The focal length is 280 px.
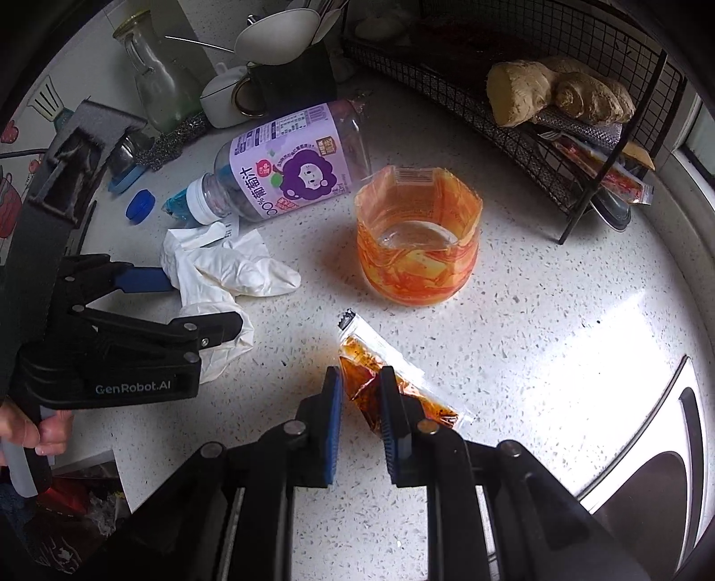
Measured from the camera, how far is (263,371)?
0.160m

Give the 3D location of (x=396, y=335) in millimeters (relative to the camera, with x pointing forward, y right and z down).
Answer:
(154, 21, 18)

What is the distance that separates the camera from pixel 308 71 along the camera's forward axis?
0.666 feet

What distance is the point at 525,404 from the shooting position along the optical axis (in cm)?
12.6

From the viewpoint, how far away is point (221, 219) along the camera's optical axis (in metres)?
0.197

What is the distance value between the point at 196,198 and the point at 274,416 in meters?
0.164

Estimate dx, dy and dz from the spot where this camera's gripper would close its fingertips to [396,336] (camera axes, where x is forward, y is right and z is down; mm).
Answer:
(25, 20, -18)

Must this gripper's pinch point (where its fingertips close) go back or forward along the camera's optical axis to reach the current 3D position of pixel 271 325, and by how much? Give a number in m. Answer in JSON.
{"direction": "forward", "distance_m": 0.041}

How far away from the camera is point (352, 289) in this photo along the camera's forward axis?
169mm

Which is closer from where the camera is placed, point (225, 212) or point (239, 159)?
point (239, 159)

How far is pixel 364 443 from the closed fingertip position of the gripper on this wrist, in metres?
0.039

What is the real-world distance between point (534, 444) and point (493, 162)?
21.5 centimetres

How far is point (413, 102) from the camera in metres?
0.241

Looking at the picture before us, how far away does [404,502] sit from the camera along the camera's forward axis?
11.9 centimetres

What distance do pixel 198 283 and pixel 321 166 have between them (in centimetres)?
11.5

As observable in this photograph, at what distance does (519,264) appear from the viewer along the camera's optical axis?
15.6 cm

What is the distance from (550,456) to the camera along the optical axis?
0.364 ft

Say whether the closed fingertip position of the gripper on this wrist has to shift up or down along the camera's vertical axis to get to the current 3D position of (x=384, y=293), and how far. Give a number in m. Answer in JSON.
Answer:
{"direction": "up", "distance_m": 0.042}

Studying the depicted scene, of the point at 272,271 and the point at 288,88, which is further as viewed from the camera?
the point at 288,88

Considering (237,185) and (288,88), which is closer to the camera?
(237,185)

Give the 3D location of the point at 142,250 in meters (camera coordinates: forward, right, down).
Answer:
(0.234, -0.247, -0.061)

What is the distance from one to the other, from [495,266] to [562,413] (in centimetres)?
10.2

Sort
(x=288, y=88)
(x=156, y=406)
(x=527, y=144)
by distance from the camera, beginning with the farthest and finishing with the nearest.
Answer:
1. (x=288, y=88)
2. (x=156, y=406)
3. (x=527, y=144)

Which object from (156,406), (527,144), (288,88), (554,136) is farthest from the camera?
(288,88)

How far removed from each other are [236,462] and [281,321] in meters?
0.113

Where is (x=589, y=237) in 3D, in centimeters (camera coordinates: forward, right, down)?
(15.2, 17.9, -5.2)

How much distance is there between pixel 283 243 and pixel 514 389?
0.181 m
